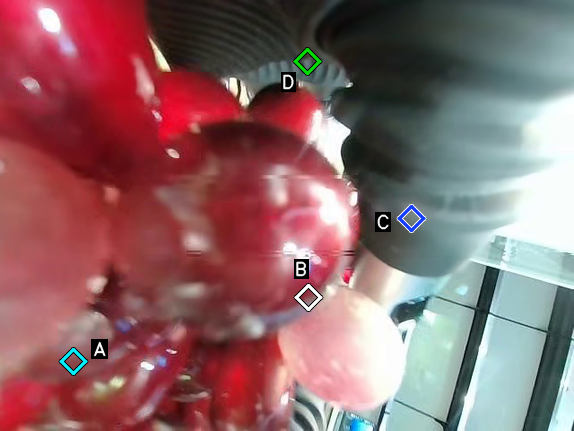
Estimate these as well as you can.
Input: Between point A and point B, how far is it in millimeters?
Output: 47
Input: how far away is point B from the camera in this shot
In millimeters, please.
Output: 63
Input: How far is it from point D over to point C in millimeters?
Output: 47
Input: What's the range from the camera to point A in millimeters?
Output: 53
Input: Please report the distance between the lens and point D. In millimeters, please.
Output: 71
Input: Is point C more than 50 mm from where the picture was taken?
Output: yes
